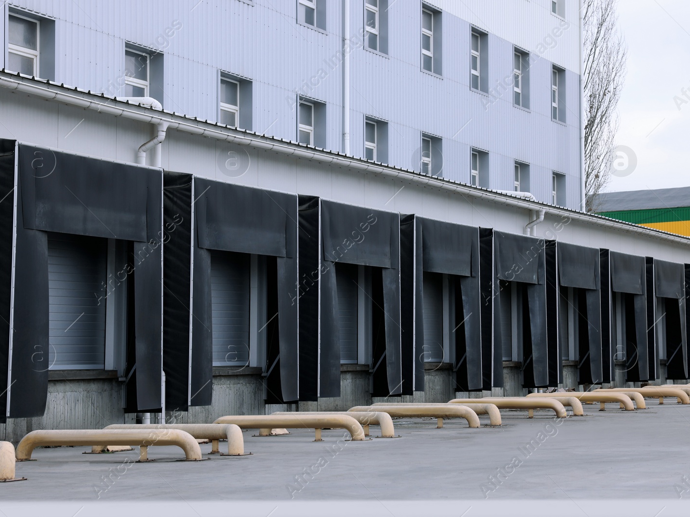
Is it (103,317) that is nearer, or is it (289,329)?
(103,317)

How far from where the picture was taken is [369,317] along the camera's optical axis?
710 inches

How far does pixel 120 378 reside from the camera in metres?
12.9

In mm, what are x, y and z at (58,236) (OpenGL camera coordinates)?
(-3607, 281, -12426)

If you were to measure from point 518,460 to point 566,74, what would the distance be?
25130 mm

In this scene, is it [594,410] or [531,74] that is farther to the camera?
[531,74]

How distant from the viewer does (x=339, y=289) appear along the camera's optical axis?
1745 centimetres

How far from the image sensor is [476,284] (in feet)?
65.9

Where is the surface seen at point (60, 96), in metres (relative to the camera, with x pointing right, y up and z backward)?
(-3.41, 1.95, -11.87)

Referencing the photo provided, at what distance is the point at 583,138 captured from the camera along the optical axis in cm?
3359

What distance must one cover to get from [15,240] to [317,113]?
464 inches

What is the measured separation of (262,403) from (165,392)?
248 centimetres

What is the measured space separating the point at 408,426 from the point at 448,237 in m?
4.94

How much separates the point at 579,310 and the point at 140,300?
15594 millimetres

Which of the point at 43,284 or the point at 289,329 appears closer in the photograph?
the point at 43,284

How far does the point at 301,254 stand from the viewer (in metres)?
15.7

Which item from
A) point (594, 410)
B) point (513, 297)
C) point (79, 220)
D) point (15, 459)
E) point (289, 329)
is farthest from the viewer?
point (513, 297)

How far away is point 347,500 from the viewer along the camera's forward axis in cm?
690

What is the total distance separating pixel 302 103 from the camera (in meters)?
21.6

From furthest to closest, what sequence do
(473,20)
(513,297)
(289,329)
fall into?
(473,20), (513,297), (289,329)

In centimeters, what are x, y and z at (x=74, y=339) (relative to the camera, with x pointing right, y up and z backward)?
(-345, -103, -1258)

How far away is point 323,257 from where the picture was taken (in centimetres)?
1588

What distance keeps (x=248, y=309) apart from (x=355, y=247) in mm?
2345
